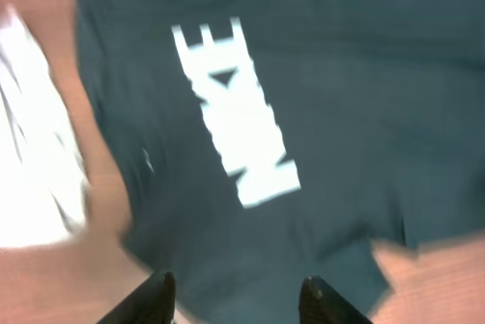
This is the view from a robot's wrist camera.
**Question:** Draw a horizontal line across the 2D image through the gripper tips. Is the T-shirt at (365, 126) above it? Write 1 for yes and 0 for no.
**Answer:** 1

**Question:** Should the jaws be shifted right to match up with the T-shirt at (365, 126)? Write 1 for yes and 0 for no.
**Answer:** 1

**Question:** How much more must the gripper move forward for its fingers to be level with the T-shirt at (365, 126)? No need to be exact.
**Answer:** about 338 millimetres

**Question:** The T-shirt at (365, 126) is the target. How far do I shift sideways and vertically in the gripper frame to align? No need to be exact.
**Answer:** right 169 millimetres, down 55 millimetres

